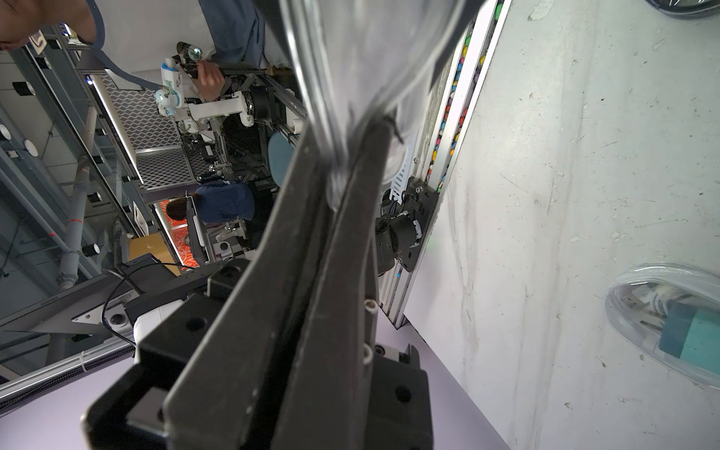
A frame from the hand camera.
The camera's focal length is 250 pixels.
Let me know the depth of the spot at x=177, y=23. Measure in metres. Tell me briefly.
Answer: Maybe 0.746 m.
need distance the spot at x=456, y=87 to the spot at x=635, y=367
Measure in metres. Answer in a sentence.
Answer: The distance is about 0.385 m.
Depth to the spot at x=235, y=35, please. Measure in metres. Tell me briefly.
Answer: Maybe 0.803 m.
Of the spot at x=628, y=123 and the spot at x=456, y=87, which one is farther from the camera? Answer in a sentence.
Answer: The spot at x=456, y=87 sits farther back.
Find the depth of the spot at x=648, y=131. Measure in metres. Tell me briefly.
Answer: Roughly 0.224 m from the viewpoint.
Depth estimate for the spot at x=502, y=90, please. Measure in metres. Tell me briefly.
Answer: Somewhere near 0.313 m.
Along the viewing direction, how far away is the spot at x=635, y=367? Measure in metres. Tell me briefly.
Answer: 0.283 m.
